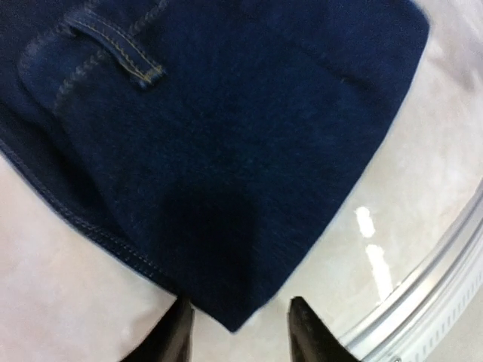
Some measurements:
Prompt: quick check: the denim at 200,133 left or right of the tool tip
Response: left

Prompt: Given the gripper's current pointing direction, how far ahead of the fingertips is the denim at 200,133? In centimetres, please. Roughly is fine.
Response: 4

